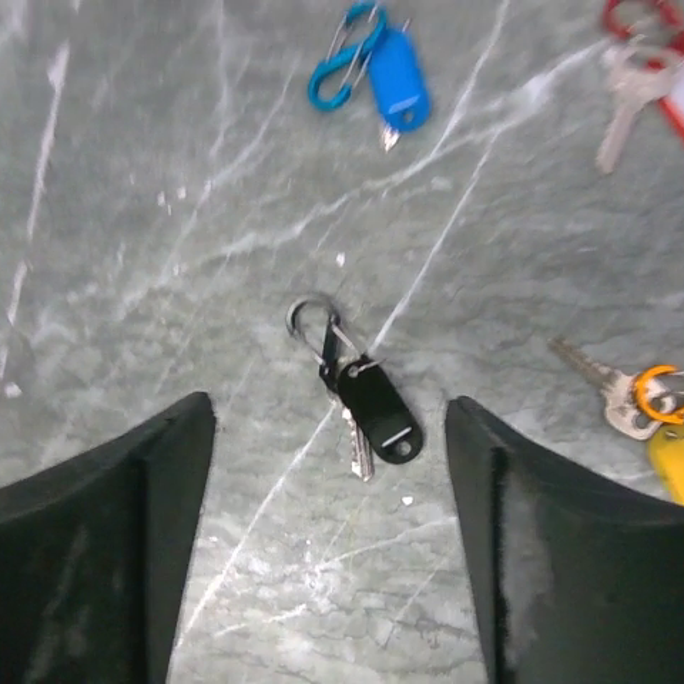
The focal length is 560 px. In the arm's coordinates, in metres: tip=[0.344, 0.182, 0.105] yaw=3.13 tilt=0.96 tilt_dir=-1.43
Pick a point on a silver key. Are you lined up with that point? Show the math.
Silver key: at (636, 86)
Going straight down, the gripper lands at: (388, 392)
Gap right in the image ≈ 0.101 m
Gap up in the image ≈ 0.125 m
Image right, in the arm's axes = (cos(yaw), sin(yaw)) = (cos(3.13), sin(3.13)) = (-1.000, 0.012)
Image up, in the arm's axes = (-sin(yaw), cos(yaw)) = (-0.012, -1.000)
Move = gap right * image right + gap up * image up = 0.101 * (-1.000, 0.012) + 0.125 * (-0.012, -1.000) = (-0.103, -0.124) m
New position = tip + move = (0.344, 0.182) + (-0.103, -0.124) = (0.241, 0.058) m
Distance to move = sqrt((-0.103)^2 + (-0.124)^2) = 0.161 m
Lined up (within 0.02 m)? 0.161 >= 0.02, so no
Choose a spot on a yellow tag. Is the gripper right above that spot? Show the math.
Yellow tag: at (680, 455)
Going straight down, the gripper lands at: (388, 392)
Gap right in the image ≈ 0.114 m
Gap up in the image ≈ -0.024 m
Image right, in the arm's axes = (cos(yaw), sin(yaw)) = (cos(3.13), sin(3.13)) = (-1.000, 0.012)
Image up, in the arm's axes = (-sin(yaw), cos(yaw)) = (-0.012, -1.000)
Move = gap right * image right + gap up * image up = 0.114 * (-1.000, 0.012) + (-0.024) * (-0.012, -1.000) = (-0.114, 0.025) m
New position = tip + move = (0.344, 0.182) + (-0.114, 0.025) = (0.230, 0.207) m
Distance to move = sqrt((-0.114)^2 + 0.025^2) = 0.117 m
Lined up (within 0.02 m)? 0.117 >= 0.02, so no
